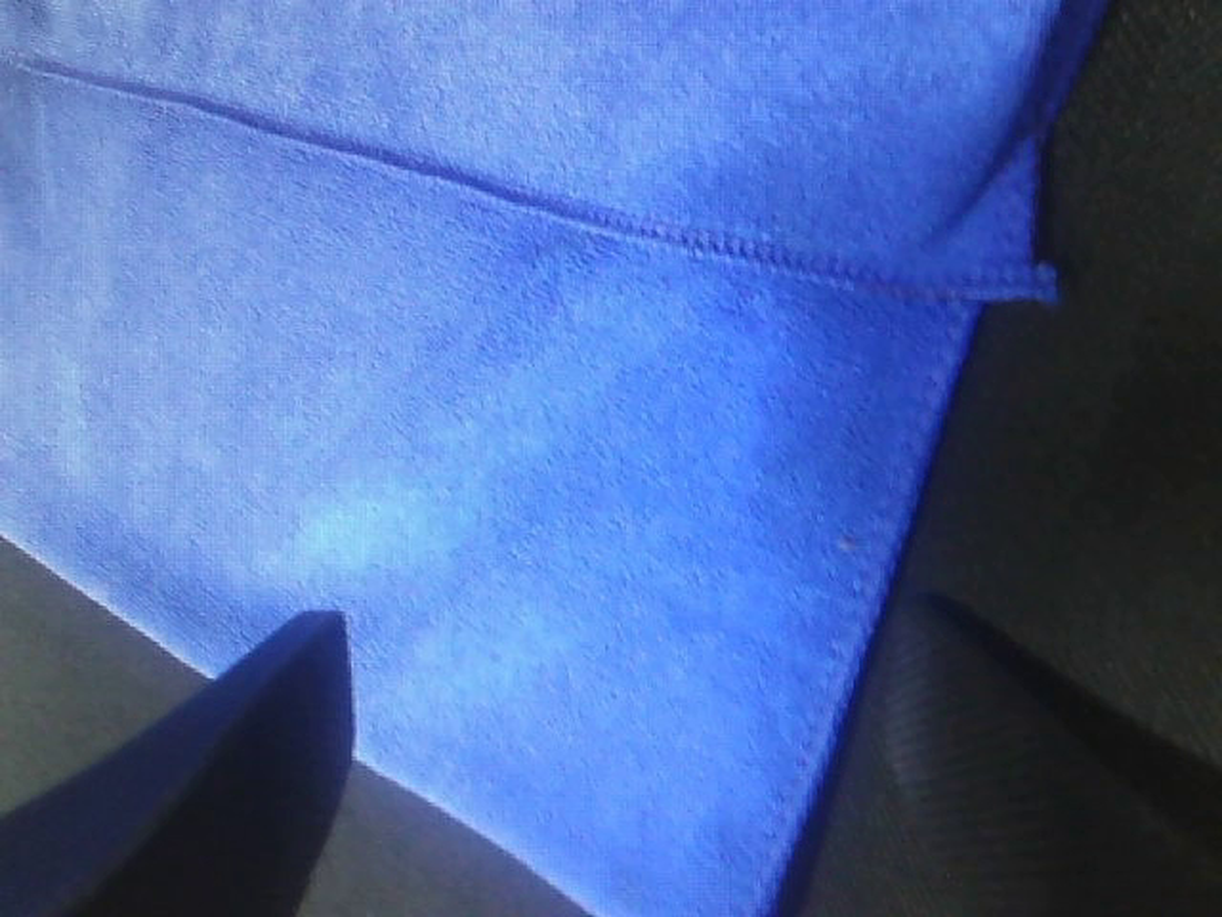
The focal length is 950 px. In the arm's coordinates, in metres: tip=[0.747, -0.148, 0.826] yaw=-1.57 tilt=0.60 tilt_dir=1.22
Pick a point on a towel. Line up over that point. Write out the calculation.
Towel: at (535, 442)
Going straight down, the gripper lands at: (817, 535)
Offset right in the picture ≈ -0.065 m
Offset up in the picture ≈ 0.012 m
Picture right, in the arm's axes = (cos(yaw), sin(yaw)) = (cos(-1.57), sin(-1.57)) = (0.001, -1.000)
Picture up, in the arm's axes = (-sin(yaw), cos(yaw)) = (1.000, 0.001)
Move = offset right × picture right + offset up × picture up = -0.065 × (0.001, -1.000) + 0.012 × (1.000, 0.001) = (0.012, 0.065) m
Target = tip + move = (0.747, -0.148) + (0.012, 0.065) = (0.759, -0.083) m
Length of the move = √(0.012² + 0.065²) = 0.066 m
Lined up before moving (within 0.02 m)? 0.066 ≥ 0.02, so no
